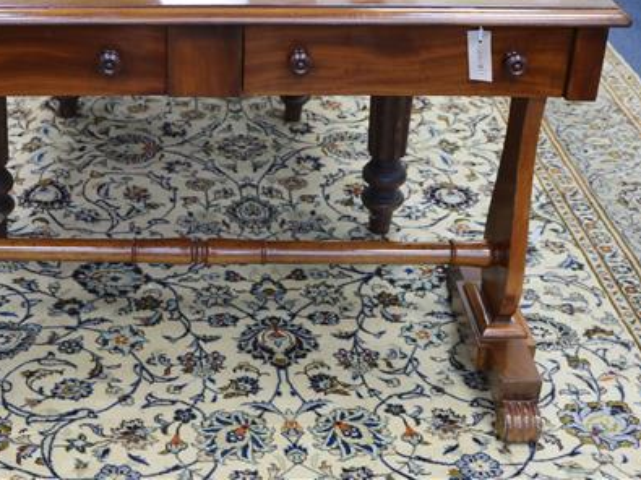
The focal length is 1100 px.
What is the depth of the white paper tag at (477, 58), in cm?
166.3
